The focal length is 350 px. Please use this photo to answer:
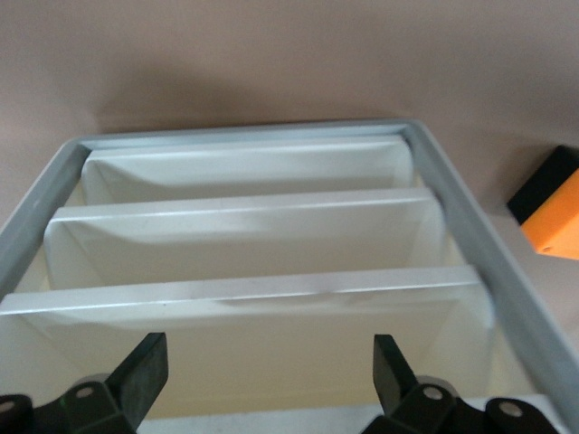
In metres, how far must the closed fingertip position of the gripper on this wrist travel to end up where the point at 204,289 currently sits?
0.05

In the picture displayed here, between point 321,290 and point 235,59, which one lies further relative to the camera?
point 235,59

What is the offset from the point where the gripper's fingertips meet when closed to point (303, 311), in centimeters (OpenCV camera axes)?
(1.6, -1.3, 2.6)

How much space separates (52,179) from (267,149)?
6.02 inches

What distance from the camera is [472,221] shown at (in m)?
0.21

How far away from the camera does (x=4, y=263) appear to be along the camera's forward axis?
19.2cm

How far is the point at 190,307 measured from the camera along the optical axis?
18.1 centimetres

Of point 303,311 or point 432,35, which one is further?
point 432,35

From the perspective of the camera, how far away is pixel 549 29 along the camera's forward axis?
242 millimetres

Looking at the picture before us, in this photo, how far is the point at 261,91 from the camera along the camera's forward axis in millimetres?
268

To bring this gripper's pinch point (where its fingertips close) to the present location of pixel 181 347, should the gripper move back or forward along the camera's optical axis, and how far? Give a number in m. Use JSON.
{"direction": "forward", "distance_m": 0.043}

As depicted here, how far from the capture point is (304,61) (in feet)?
0.83

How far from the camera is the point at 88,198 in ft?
0.87

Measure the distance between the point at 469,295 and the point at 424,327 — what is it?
0.121 feet

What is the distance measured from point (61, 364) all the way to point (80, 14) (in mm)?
221

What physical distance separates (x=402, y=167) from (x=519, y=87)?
10.8cm

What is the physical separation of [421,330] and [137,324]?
0.540ft

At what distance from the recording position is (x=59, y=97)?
0.27 metres

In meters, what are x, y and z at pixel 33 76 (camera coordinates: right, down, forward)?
(-0.190, -0.106, 0.255)

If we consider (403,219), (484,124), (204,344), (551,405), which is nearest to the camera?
(551,405)

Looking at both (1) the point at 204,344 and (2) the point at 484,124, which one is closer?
(1) the point at 204,344

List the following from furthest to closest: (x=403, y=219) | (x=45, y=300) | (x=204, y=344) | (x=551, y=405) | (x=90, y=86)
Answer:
(x=90, y=86) > (x=403, y=219) > (x=204, y=344) > (x=45, y=300) > (x=551, y=405)

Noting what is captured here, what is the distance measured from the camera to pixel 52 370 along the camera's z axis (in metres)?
0.20

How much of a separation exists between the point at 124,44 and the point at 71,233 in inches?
5.29

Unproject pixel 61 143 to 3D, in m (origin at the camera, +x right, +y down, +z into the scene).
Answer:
(-0.195, -0.066, 0.294)

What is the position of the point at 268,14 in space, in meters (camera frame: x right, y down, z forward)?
(-0.016, -0.137, 0.231)

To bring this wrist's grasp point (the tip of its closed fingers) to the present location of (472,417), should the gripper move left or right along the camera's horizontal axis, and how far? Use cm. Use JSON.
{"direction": "right", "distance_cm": 6.3}
